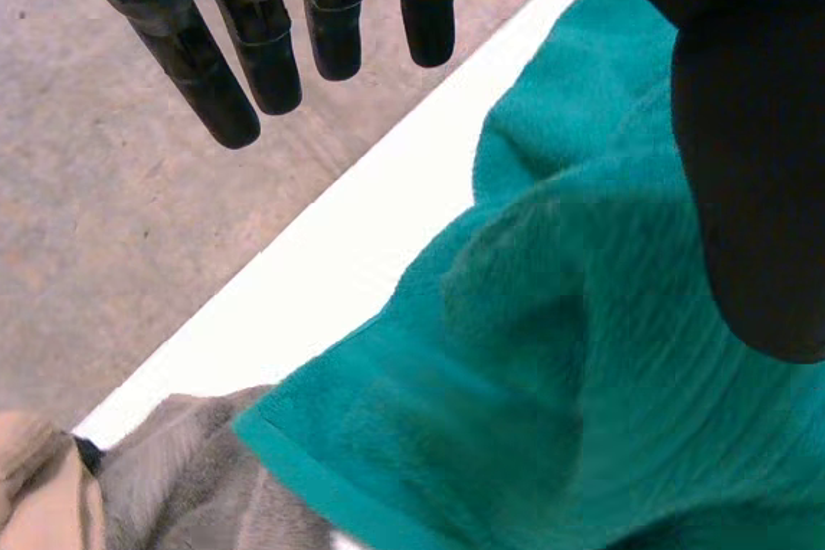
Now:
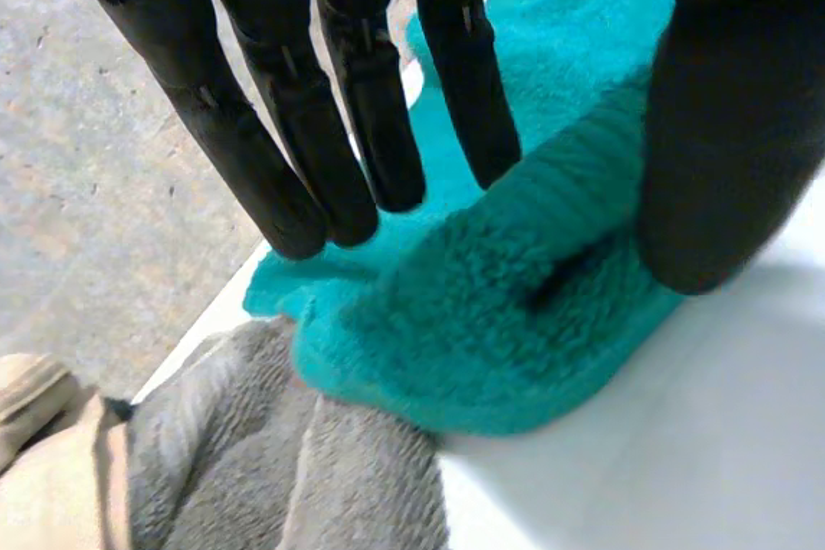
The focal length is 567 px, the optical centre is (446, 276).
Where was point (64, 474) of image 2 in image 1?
[56, 533]
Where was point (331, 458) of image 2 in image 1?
[262, 545]
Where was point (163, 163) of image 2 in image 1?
[141, 209]
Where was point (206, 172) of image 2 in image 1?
[180, 220]
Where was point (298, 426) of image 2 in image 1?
[239, 505]
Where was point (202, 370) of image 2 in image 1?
[167, 440]
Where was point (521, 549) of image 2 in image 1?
out of view
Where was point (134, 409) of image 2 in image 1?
[102, 456]
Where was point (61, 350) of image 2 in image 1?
[25, 369]
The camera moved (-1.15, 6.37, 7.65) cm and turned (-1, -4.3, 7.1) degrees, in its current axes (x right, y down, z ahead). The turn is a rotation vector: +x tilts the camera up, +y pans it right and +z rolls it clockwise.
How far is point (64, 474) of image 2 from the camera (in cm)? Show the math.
Match in image 1: (56, 533)
Lens distortion: small
Without the rotation = (56, 533) rotated by (1, 4.3, -7.1) degrees = (150, 551)
Parallax in x = 150 - 64 = 86 px
Pixels from centre = 150 - 446 = -296 px
Depth = (focal length * move right - pixels from centre * move ahead) / parallax = (567 * (-1.15) - (-296) * 7.65) / 86 = (-652.05 - (-2264.4)) / 86 = 1612.35 / 86 = 18.7 cm
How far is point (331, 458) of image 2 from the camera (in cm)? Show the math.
Match in image 1: (262, 545)
Lens distortion: small
Without the rotation = (262, 545) rotated by (1, 4.3, -7.1) degrees = (342, 546)
Parallax in y = 546 - 458 = 88 px
Pixels from centre = 546 - 276 = 270 px
Depth = (focal length * move down - pixels from centre * move ahead) / parallax = (567 * 6.37 - 270 * 7.65) / 88 = (3611.79 - 2065.5) / 88 = 1546.29 / 88 = 17.6 cm
